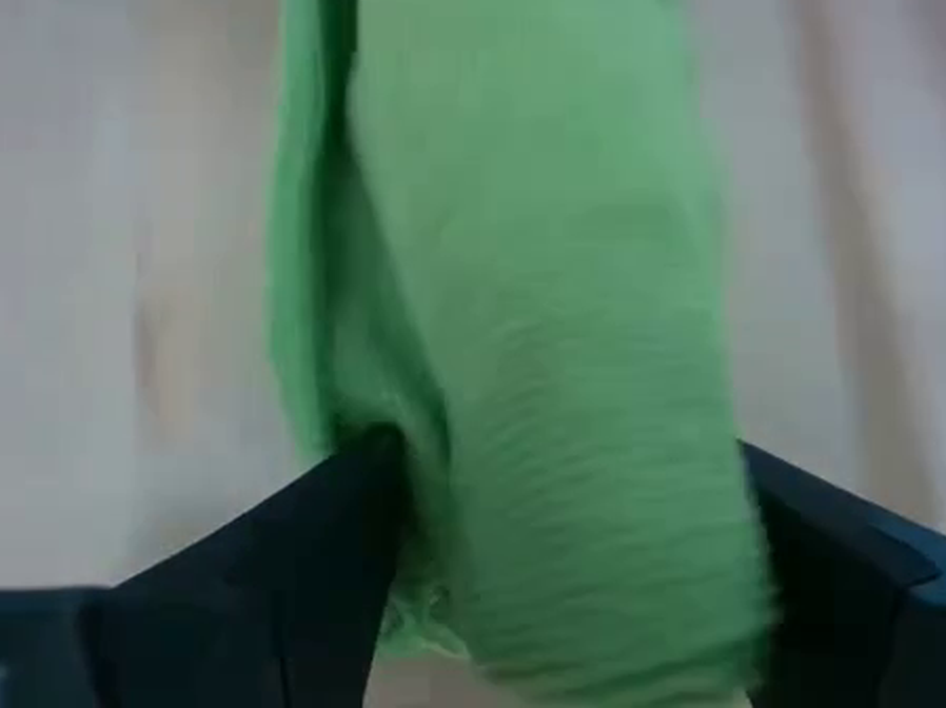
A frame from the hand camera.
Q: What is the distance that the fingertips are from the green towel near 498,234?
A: 3.9 cm.
